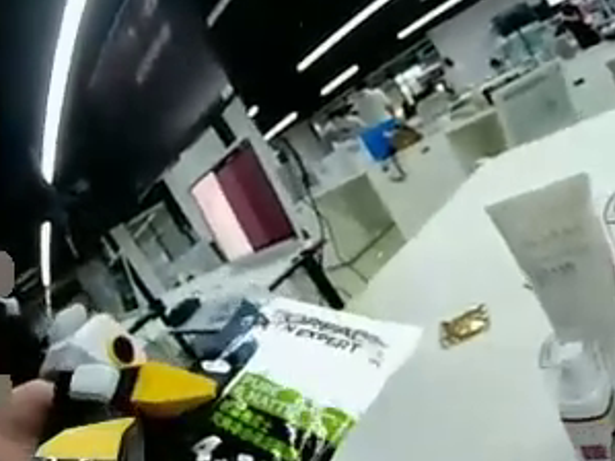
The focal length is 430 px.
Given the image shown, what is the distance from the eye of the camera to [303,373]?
0.211 meters

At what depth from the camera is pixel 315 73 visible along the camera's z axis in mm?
5426

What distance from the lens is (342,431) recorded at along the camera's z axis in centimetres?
18.0

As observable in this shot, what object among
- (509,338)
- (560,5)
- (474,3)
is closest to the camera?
(509,338)

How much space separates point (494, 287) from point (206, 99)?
22.34 inches

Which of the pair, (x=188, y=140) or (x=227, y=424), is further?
(x=188, y=140)

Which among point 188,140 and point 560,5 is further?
point 560,5

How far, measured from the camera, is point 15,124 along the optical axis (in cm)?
285.8

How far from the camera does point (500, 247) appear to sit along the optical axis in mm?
624

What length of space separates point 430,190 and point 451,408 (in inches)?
105.34

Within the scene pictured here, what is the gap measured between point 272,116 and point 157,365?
5.597 meters

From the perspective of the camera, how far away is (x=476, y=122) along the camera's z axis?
248.7 centimetres

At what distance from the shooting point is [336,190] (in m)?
3.899

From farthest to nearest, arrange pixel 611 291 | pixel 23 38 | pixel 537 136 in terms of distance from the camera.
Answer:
pixel 23 38
pixel 537 136
pixel 611 291

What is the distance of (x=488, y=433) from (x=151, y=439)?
26.3cm

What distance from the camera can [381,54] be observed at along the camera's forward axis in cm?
531.9

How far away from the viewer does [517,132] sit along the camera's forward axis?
1749 mm

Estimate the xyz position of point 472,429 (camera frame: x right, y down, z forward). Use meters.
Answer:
(0.138, 0.173, 0.328)

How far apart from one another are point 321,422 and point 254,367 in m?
0.053

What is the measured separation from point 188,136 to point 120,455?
2.643 feet

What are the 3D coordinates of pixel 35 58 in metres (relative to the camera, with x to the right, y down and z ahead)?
(-1.905, -1.153, 2.396)

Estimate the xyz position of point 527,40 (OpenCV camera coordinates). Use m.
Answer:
(2.572, -2.309, 4.365)

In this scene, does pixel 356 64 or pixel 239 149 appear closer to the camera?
pixel 239 149
